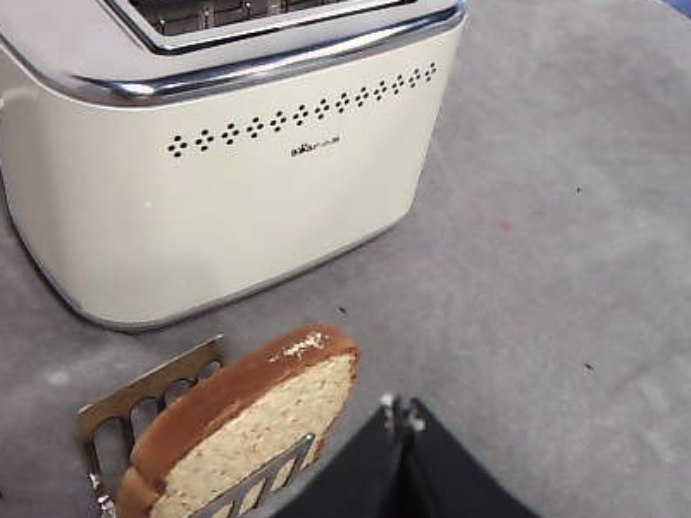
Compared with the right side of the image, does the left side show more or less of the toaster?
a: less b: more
b: more
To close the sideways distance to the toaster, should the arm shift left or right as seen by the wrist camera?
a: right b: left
b: left
